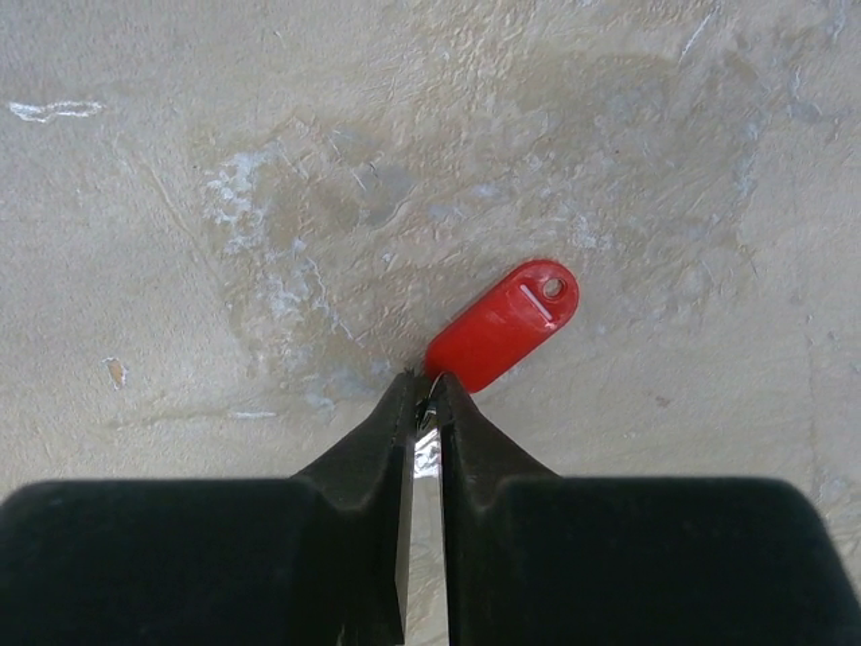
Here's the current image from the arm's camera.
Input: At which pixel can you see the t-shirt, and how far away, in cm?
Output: Can't see any t-shirt
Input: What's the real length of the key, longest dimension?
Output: 4.3 cm
